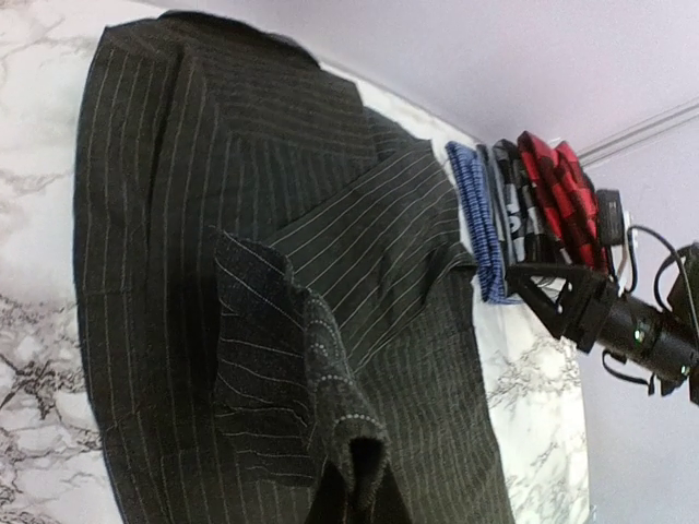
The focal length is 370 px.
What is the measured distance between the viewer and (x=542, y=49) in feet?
1.248

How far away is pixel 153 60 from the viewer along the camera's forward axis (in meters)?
0.209

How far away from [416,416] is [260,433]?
0.182m

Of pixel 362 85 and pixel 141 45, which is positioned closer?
pixel 141 45

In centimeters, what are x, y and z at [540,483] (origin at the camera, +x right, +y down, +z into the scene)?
(25.7, 29.8, 41.1)

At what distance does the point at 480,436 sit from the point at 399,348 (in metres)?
0.149

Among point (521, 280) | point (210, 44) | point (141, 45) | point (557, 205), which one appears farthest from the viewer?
point (557, 205)

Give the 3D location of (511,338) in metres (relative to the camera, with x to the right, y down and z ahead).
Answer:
(0.201, 0.090, 0.442)

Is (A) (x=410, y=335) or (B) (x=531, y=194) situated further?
(B) (x=531, y=194)

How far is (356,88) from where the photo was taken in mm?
350

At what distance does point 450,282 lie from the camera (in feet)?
1.228

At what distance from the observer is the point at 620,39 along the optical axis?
343mm

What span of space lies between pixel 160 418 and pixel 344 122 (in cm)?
28.5

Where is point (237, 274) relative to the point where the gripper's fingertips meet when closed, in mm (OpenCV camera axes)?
(-55, -51, 70)

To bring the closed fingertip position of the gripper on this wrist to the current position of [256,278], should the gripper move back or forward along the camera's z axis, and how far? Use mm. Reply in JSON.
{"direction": "forward", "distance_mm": 68}

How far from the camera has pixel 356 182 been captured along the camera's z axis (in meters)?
0.315

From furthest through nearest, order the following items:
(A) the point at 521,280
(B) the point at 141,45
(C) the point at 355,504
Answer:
1. (A) the point at 521,280
2. (B) the point at 141,45
3. (C) the point at 355,504

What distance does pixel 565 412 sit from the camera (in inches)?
19.99

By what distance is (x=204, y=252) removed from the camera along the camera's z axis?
0.212 m

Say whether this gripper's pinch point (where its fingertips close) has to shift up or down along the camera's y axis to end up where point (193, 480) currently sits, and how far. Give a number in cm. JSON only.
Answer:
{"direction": "down", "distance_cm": 6.6}

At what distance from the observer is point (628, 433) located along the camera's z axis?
527 mm

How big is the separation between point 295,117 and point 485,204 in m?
0.260

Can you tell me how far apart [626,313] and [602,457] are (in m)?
0.513

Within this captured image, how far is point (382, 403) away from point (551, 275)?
0.594 ft

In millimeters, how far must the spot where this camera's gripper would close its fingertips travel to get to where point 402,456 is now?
210

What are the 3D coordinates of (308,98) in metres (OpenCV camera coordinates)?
(-0.043, -0.152, 0.303)

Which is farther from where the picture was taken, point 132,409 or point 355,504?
point 132,409
